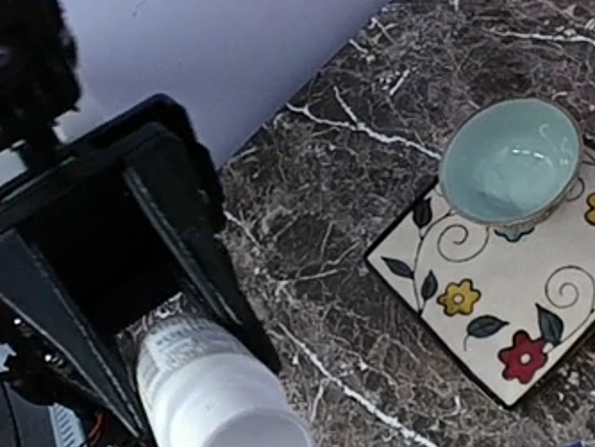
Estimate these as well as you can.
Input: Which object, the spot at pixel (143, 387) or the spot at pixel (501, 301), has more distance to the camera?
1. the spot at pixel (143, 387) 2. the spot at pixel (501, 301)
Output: 2
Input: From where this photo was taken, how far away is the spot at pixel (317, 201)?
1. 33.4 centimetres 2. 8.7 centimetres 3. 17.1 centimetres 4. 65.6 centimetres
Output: 4
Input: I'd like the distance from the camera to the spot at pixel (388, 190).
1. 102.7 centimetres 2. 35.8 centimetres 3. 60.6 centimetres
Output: 3
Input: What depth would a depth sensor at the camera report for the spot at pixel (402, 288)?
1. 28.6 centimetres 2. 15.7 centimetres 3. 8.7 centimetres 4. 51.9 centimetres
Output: 4
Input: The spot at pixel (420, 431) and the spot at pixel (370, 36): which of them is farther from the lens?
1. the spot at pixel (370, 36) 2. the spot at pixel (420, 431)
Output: 1
